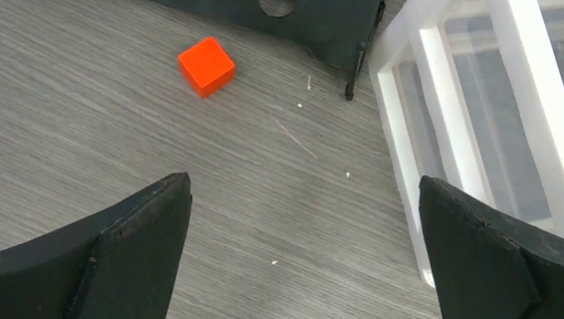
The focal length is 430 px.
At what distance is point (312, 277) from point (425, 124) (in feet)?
0.387

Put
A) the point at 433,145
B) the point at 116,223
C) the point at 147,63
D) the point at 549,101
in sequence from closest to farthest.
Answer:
the point at 116,223
the point at 549,101
the point at 433,145
the point at 147,63

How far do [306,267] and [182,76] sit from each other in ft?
0.465

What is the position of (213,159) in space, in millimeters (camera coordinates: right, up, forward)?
(-42, 1, 272)

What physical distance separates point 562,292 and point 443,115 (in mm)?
156

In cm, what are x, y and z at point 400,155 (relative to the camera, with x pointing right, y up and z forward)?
(7.5, 0.3, 27.0)

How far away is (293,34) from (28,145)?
0.572 ft

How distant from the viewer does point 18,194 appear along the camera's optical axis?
9.98 inches

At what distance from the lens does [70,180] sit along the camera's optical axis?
259 mm

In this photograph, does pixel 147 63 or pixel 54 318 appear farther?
pixel 147 63

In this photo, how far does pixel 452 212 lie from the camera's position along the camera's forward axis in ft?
0.369

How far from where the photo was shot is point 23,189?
0.834 ft

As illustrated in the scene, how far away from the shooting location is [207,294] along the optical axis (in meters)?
0.258

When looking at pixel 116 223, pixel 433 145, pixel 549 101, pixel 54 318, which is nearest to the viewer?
pixel 54 318

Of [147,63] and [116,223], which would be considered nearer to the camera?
[116,223]

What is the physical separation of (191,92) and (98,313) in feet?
0.662

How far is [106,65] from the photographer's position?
273 millimetres

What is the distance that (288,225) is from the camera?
0.271 meters

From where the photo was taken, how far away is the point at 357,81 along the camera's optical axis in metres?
0.294

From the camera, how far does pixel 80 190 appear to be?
0.258 metres

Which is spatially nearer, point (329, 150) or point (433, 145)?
point (433, 145)

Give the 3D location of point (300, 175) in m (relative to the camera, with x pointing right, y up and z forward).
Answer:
(0.012, -0.010, 0.278)

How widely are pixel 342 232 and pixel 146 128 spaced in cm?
13.8
